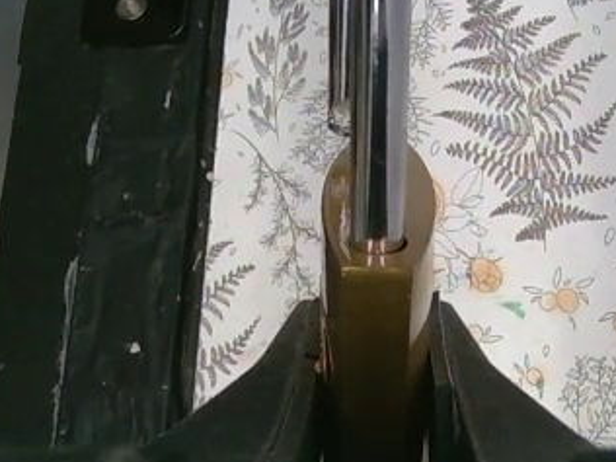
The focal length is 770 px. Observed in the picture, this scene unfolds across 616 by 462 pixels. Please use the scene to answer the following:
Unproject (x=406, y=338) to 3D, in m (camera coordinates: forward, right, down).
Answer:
(0.095, 0.012, 0.013)

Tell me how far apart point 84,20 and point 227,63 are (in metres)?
0.103

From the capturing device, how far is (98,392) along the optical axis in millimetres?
431

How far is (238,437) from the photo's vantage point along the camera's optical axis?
8.4 cm

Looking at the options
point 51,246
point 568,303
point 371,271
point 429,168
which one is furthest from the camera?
point 51,246

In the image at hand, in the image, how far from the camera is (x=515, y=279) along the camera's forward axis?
393mm

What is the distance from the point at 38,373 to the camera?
1.443 feet

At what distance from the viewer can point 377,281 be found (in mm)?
91

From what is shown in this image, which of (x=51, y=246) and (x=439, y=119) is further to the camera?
(x=51, y=246)

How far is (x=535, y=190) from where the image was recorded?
15.88 inches

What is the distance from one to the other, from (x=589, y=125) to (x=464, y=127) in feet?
0.224

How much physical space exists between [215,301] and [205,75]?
5.56 inches

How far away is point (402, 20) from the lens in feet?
0.286

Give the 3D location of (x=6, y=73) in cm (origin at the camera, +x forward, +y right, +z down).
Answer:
(50.6, -19.1, -10.1)

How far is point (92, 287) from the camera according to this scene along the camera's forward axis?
0.448m

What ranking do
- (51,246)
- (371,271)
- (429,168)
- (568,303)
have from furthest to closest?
(51,246), (429,168), (568,303), (371,271)

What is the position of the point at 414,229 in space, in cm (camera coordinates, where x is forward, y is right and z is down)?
(9.7, 1.4, 0.0)

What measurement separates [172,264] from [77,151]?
0.320 feet

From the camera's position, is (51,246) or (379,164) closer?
(379,164)

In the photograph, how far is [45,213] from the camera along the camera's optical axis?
0.468 m

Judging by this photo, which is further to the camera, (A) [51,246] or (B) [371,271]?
(A) [51,246]

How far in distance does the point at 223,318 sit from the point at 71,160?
14.1cm

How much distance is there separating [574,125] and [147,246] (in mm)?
250
